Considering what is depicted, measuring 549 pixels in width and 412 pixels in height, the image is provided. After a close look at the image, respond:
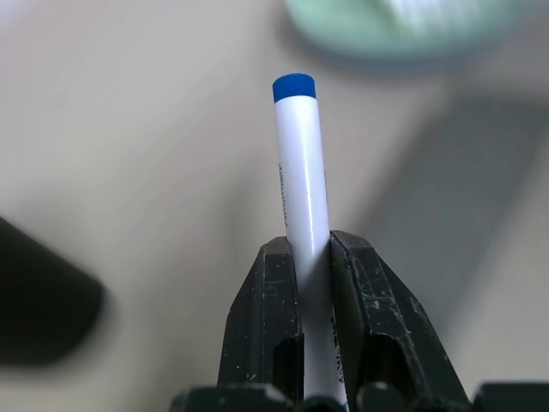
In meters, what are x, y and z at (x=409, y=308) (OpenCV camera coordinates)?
(0.026, 0.020, 0.065)

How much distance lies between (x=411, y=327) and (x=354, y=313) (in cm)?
1.1

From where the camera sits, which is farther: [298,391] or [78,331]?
[78,331]

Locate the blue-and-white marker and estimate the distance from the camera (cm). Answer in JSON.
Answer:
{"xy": [302, 215], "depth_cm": 9.2}

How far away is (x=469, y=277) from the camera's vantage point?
15.4cm

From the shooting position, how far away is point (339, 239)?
0.09m

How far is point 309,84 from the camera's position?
9.8cm

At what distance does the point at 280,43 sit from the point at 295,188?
8.47 inches

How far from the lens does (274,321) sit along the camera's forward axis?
0.206ft

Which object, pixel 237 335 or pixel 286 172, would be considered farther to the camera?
pixel 286 172

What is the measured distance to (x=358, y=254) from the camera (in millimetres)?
80

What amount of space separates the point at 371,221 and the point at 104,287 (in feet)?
0.51

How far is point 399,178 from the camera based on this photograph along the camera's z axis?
0.18m

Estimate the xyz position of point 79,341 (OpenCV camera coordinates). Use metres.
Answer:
(-0.108, 0.074, 0.184)

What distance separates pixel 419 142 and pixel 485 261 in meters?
0.07

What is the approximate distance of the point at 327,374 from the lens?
8.8 cm

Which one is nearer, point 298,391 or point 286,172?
point 298,391

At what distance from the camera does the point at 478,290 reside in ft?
0.49
